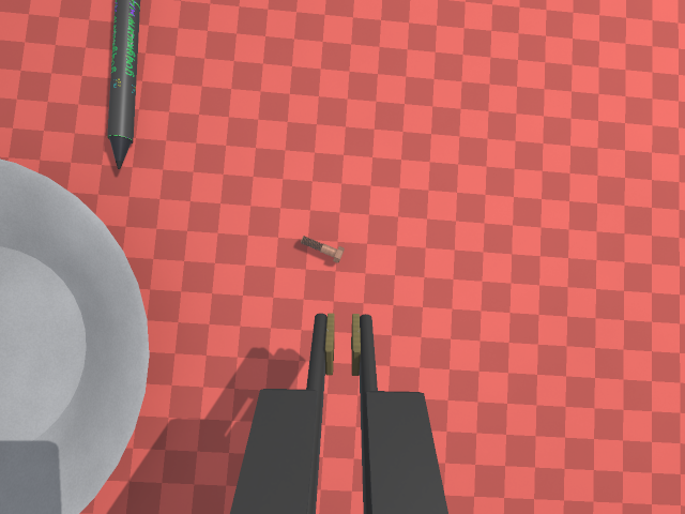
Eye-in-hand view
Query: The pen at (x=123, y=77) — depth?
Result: 13.5 cm
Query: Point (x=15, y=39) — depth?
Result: 14.3 cm
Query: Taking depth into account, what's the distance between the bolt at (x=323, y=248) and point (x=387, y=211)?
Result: 3.4 cm
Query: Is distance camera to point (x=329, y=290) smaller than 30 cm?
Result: yes
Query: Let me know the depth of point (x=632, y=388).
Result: 14.4 cm
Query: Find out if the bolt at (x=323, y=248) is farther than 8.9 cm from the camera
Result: yes
